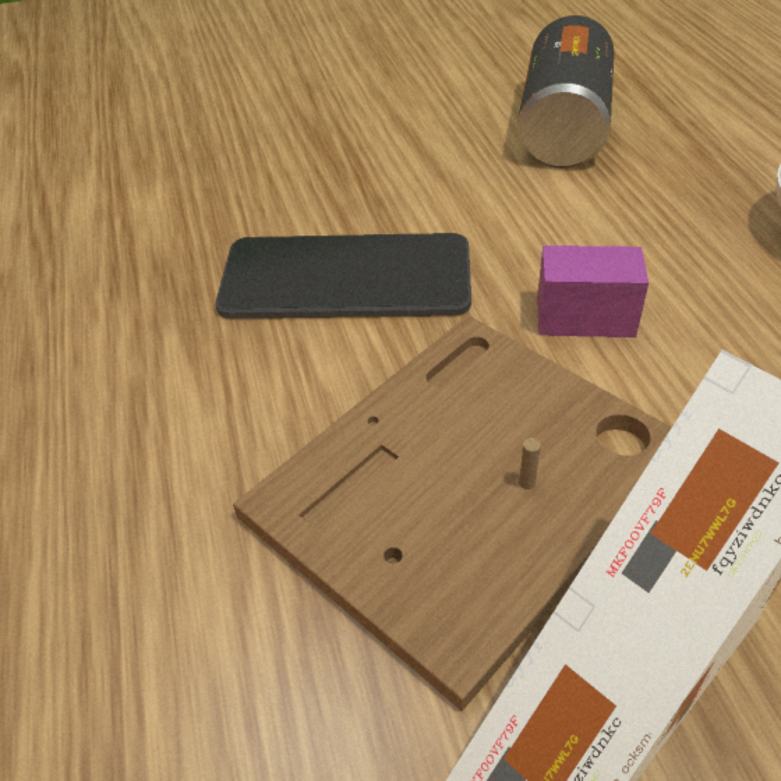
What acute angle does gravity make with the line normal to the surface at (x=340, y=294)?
0°.
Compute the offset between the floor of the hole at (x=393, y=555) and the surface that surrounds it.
0.9 cm.
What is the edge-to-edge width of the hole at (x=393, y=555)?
0.9 cm.
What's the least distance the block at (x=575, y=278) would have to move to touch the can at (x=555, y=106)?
14.4 cm.
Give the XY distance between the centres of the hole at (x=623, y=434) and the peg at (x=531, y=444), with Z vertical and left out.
6.0 cm.
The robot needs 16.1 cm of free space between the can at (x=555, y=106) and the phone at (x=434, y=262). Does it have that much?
No.
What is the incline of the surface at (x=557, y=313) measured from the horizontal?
90°.
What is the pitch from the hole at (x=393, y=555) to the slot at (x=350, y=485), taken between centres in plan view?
4.6 cm.
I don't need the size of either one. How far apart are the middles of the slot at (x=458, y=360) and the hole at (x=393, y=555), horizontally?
13.1 cm.
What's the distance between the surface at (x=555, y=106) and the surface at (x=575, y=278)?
17.9 cm.
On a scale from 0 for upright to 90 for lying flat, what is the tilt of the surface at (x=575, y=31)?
89°.
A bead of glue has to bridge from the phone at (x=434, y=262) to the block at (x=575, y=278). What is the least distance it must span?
4.1 cm.
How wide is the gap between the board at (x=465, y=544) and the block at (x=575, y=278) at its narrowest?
2.3 cm.
